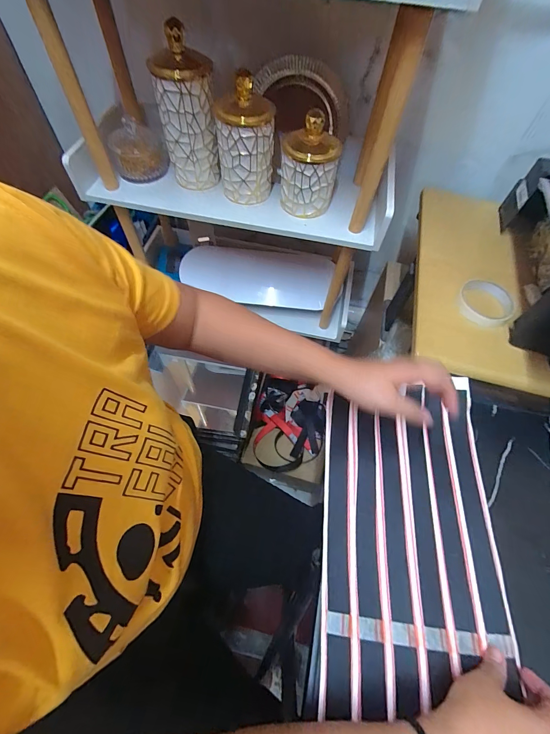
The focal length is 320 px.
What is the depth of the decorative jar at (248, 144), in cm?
58.4
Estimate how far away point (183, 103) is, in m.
0.55
